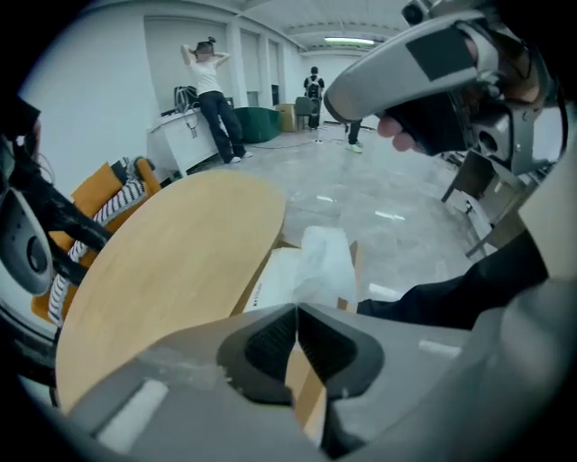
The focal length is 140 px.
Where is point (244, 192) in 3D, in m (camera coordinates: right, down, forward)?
(-0.105, -0.093, 0.280)

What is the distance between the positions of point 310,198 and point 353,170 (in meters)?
0.727

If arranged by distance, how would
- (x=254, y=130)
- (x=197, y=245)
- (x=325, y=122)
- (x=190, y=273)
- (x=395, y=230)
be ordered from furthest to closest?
(x=325, y=122) → (x=254, y=130) → (x=395, y=230) → (x=197, y=245) → (x=190, y=273)

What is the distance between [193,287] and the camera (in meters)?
0.146

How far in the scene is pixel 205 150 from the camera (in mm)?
1355

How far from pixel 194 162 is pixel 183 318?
1856 mm

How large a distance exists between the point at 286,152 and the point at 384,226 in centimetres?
156.7

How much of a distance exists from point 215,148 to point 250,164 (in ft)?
1.896

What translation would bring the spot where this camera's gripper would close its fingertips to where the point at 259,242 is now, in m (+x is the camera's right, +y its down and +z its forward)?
(-0.057, -0.043, 0.084)

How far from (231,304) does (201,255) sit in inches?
3.57

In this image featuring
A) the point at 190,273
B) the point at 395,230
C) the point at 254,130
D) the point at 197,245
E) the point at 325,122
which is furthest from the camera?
the point at 325,122

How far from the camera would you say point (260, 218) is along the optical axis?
226 mm

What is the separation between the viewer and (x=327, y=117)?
3.189 metres

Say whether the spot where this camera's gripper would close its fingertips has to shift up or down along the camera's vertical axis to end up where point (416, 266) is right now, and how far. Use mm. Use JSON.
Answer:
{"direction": "down", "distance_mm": 123}

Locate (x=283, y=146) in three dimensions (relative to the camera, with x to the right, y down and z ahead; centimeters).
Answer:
(-14.9, -139.7, 191.3)

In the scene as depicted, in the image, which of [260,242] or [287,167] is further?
[287,167]

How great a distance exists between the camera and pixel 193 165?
4.284ft

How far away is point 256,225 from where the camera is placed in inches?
8.48

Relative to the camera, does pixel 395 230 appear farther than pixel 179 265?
Yes

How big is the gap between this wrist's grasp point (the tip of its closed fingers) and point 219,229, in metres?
0.176

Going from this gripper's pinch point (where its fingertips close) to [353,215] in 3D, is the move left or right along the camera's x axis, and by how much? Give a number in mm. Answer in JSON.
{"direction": "right", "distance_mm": 403}

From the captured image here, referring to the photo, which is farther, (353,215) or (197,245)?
(353,215)

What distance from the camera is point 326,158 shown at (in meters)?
1.525

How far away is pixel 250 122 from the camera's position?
1811mm

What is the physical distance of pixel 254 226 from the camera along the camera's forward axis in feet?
0.704

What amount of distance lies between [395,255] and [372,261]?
0.158 m

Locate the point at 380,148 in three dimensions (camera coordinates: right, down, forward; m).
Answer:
(1.183, -1.173, 1.461)
